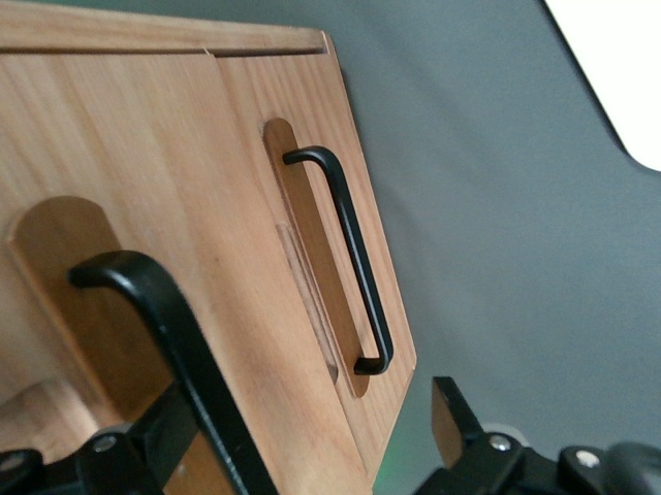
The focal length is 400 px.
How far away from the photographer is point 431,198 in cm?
36.0

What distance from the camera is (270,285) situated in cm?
22.0

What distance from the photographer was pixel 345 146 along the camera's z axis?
33.0 cm

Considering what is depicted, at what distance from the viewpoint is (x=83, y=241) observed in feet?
0.429

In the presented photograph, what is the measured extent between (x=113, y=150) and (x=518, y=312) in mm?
354

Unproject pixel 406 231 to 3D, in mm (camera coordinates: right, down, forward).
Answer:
(69, -16, 385)

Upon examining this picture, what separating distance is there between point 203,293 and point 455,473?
131 mm

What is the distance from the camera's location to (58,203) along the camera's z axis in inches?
4.94

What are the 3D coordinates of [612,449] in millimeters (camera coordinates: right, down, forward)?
(64, 47, 92)

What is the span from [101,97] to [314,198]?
14.8 cm

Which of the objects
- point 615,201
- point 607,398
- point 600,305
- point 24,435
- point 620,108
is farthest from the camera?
point 607,398

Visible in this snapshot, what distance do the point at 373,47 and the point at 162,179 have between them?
235 mm

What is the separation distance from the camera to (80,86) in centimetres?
13.6

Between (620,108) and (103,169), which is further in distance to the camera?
(620,108)

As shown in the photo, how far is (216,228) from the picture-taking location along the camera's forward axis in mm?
187

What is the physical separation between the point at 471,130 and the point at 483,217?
76 mm

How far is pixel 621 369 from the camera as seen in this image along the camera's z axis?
0.353 m

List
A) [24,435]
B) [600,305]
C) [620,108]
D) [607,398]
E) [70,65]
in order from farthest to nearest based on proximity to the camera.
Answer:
[607,398], [600,305], [620,108], [70,65], [24,435]

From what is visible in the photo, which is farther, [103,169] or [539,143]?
[539,143]

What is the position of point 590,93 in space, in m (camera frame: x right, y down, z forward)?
(0.180, -0.109, 0.277)

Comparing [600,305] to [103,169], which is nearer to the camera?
[103,169]

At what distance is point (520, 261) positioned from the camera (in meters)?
0.350

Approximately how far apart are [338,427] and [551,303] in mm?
222
